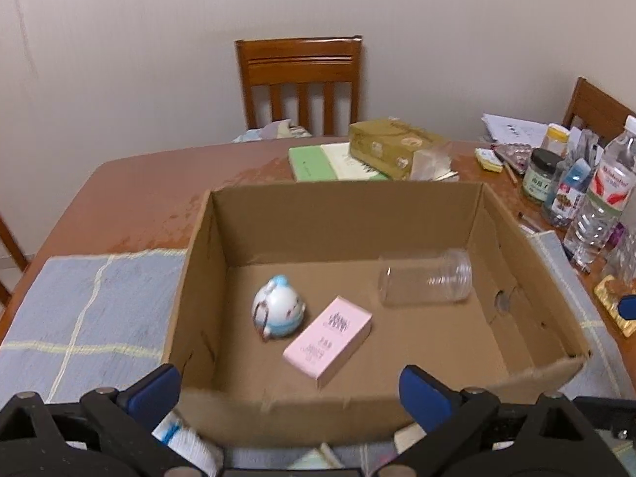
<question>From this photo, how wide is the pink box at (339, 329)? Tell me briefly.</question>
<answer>Approximately 4.4 centimetres.</answer>
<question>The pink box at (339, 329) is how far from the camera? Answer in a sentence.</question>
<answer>That's 31.2 centimetres.</answer>
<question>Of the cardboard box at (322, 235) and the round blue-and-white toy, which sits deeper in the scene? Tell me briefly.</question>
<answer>Probably the cardboard box.</answer>
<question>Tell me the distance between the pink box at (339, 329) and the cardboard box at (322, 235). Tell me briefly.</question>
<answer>About 11.6 centimetres, straight-line.</answer>
